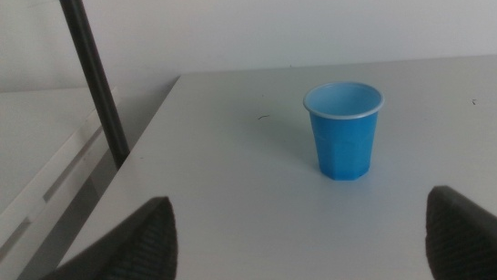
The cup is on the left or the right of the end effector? right
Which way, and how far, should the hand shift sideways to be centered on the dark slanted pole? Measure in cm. left by 22.5 cm
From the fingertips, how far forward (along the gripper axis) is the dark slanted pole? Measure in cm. 34.7 cm
